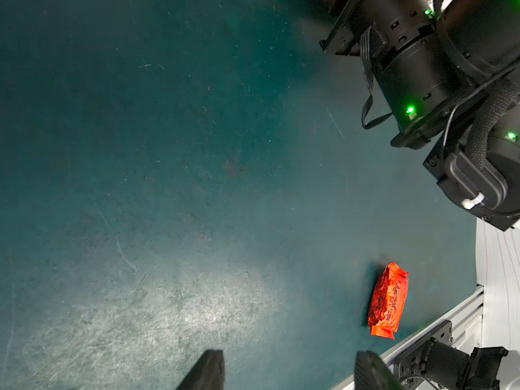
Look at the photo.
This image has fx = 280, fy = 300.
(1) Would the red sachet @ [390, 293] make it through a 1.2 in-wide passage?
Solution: No.
